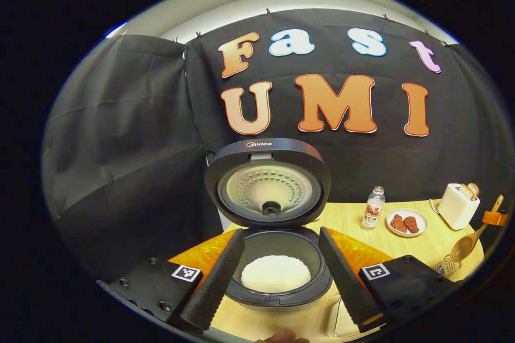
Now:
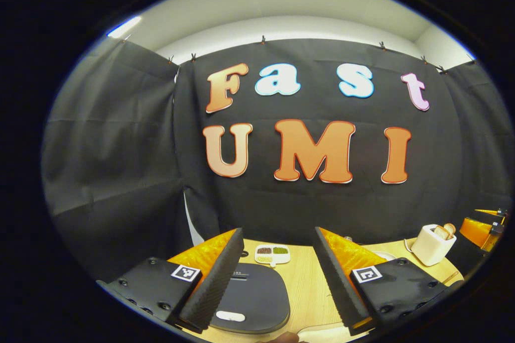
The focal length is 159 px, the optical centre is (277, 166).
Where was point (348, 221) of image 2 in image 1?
[375, 173]
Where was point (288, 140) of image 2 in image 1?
[309, 92]
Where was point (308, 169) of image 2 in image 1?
[331, 119]
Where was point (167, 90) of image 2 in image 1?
[177, 66]
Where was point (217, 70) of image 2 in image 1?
[227, 41]
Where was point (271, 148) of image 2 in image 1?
[292, 101]
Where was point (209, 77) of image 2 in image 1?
[220, 48]
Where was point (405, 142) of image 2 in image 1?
[423, 98]
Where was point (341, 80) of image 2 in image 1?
[353, 41]
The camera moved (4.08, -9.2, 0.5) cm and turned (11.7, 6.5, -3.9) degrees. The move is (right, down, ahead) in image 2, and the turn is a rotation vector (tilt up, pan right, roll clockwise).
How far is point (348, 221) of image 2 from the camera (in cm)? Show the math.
Match in image 1: (375, 173)
Lens distortion: too large to triangulate
Depth: about 69.2 cm
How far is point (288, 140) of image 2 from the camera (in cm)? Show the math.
Match in image 1: (309, 92)
Lens distortion: too large to triangulate
Depth: about 70.3 cm
